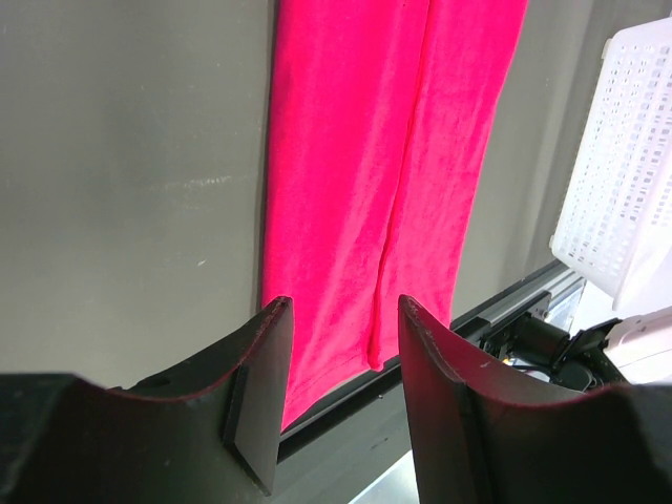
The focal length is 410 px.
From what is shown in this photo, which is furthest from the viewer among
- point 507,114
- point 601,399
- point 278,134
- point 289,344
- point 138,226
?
point 507,114

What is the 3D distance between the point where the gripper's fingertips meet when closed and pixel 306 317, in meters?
0.12

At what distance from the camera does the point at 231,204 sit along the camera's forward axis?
206 millimetres

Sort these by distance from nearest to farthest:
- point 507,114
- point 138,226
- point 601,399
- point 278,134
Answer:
point 601,399
point 138,226
point 278,134
point 507,114

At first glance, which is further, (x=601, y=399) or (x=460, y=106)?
(x=460, y=106)

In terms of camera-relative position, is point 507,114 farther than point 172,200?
Yes

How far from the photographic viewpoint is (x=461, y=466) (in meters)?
0.07

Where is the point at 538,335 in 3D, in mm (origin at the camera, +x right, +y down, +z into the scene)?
(259, 109, 537)

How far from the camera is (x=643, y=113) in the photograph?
44.5 centimetres

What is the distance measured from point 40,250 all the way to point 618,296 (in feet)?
1.85

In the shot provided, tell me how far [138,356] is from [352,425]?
0.730 ft

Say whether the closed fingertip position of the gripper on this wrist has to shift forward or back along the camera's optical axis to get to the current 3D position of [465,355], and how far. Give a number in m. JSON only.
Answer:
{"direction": "back", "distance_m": 0.059}

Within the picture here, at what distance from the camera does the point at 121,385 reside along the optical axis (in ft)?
0.65

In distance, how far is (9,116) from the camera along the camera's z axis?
0.14m

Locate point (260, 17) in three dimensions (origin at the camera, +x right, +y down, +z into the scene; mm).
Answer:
(-36, -105, 181)

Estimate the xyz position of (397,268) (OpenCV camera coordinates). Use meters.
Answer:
(0.042, 0.012, 0.312)

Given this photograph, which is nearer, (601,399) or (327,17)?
(601,399)

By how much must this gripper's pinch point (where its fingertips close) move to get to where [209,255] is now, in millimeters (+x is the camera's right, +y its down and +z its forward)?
(-68, -18, 58)

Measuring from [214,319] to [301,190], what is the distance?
0.09 metres

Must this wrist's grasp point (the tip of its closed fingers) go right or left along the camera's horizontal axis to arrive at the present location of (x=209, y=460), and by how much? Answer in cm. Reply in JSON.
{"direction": "left", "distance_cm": 2.1}

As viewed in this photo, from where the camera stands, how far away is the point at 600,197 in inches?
19.50

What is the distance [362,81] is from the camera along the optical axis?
22.3cm

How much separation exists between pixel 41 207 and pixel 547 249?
580mm

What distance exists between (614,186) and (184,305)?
49.7 cm

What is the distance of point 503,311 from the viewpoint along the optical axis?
1.720 ft

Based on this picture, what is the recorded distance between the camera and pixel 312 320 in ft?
0.87

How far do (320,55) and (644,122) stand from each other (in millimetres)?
424
